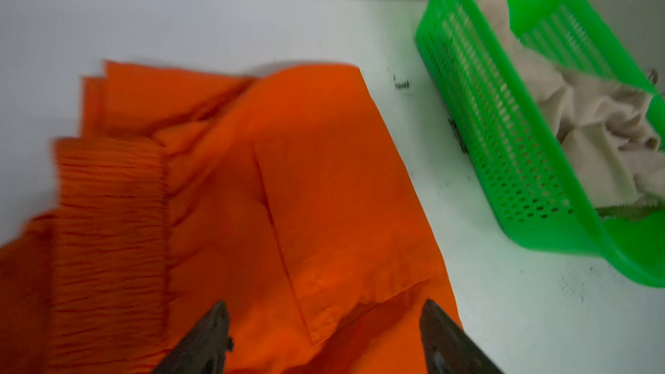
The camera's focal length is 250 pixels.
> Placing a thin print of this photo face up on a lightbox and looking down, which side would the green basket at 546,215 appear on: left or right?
right
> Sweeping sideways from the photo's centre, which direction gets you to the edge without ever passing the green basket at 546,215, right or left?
left
